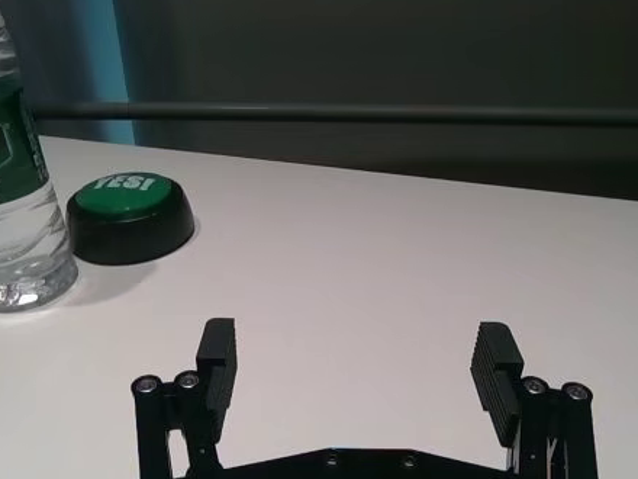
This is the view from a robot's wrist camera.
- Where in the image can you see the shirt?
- no shirt in this image
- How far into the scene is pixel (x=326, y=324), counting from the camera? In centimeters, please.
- ~30.8 centimetres
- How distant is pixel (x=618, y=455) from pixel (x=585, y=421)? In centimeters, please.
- ~12.7 centimetres
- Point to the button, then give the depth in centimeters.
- (x=134, y=214), 35.0 centimetres
